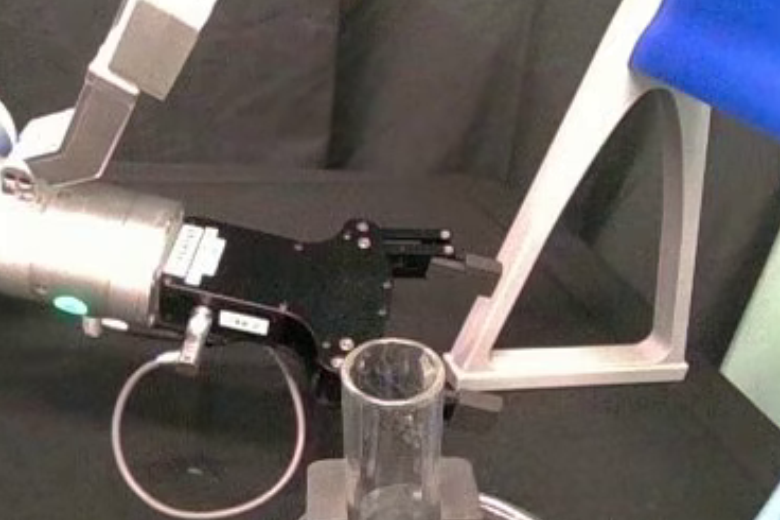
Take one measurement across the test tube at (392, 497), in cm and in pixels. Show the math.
True size ~ 1.4 cm
Opposite edges: (348, 497), (437, 497)
Size in pixels = 437 - 348 = 89 px
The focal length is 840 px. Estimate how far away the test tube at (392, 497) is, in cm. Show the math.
Distance = focal length * true size / size in pixels = 840 * 1.4 / 89 = 13.2 cm
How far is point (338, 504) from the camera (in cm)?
14.1
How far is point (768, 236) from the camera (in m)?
0.93
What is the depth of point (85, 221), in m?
0.35
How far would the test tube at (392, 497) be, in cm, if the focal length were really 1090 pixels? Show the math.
Distance = focal length * true size / size in pixels = 1090 * 1.4 / 89 = 17.1 cm
